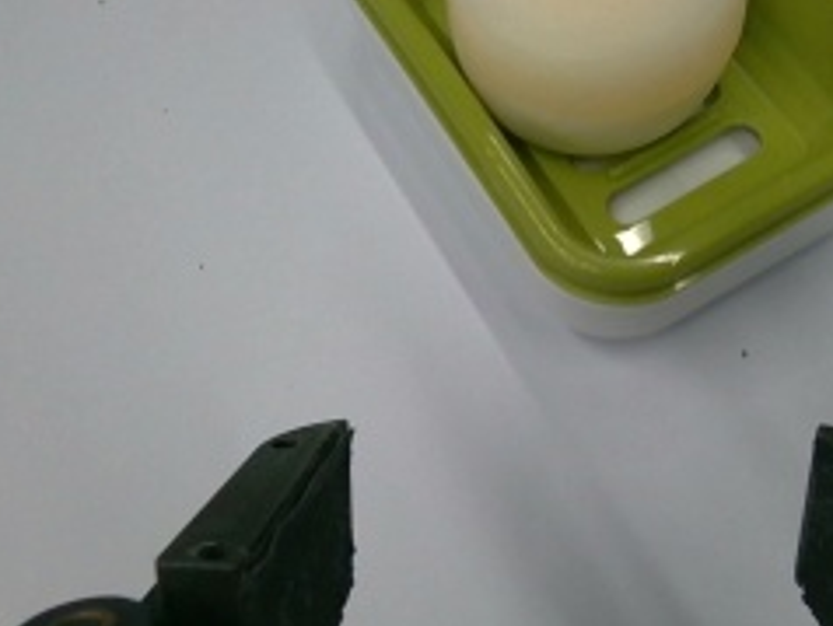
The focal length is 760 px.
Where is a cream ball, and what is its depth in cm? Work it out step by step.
Position in the image: (593, 71)
Edge pixels: (467, 75), (719, 75)
Apparent size = 719 - 467 = 252 px
True size ≈ 5.5 cm
Depth = focal length × true size / apparent size = 760 × 5.5 / 252 = 16.6 cm
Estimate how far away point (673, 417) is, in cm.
17.4
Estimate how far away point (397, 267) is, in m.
0.191
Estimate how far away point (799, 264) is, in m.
0.181
